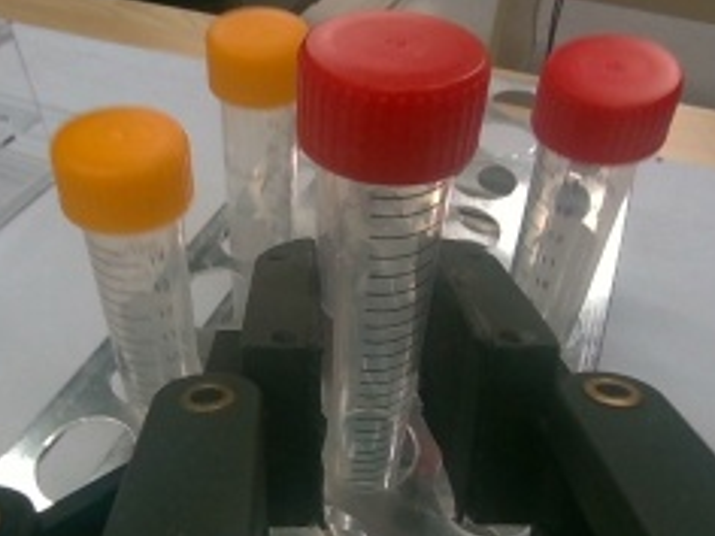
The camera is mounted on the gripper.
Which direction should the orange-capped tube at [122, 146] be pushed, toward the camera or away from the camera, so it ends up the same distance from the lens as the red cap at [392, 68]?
toward the camera
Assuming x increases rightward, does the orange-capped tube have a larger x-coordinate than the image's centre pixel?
no
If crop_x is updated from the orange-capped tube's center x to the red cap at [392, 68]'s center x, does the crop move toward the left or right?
right
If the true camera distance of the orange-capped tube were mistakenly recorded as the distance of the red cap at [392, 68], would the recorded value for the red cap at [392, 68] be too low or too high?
too high
